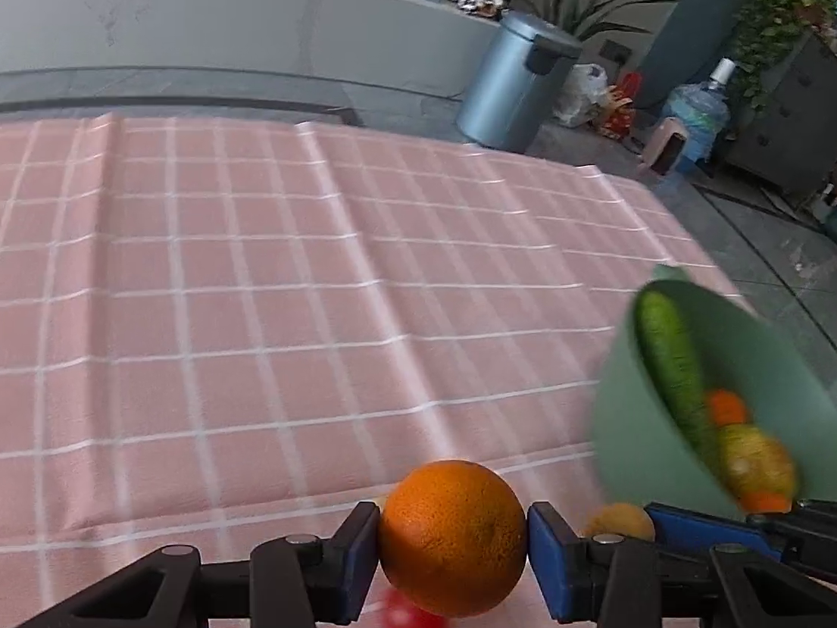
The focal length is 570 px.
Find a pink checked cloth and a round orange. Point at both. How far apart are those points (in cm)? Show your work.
Pink checked cloth: pixel (170, 345), depth ≈ 25.4 cm
Round orange: pixel (452, 539), depth ≈ 12.6 cm
Gap in the image plane ≈ 15.1 cm
Depth gap = 25.4 - 12.6 = 12.8 cm
Straight-line distance = sqrt(gap in the image plane^2 + depth gap^2) = sqrt(15.1^2 + 12.8^2) = 19.8 cm
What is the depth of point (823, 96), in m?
2.227
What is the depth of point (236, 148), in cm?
37.9
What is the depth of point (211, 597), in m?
0.085
